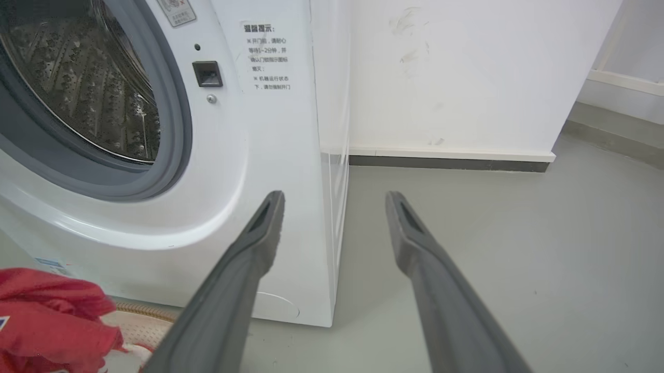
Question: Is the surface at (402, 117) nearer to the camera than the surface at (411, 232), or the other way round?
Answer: the surface at (411, 232)

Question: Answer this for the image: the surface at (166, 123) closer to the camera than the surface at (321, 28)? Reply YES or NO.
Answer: NO

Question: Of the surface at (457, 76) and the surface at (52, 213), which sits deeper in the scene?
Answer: the surface at (457, 76)

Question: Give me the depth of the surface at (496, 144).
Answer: 820 millimeters

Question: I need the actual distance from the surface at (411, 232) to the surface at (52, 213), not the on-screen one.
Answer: 555 millimeters

